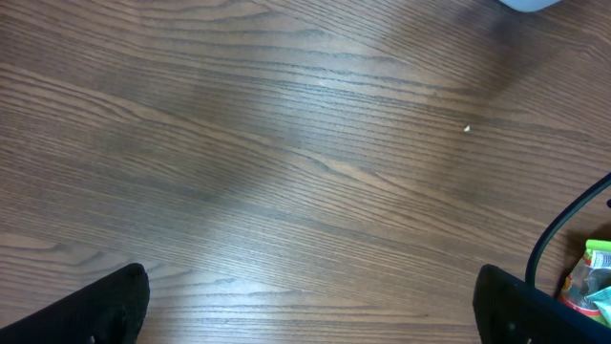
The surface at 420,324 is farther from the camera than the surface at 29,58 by 13.9 cm.
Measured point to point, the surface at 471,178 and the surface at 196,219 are 32.1 cm apart.
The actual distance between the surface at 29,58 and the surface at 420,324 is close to 52.0 cm.
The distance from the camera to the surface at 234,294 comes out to 35.9 cm.
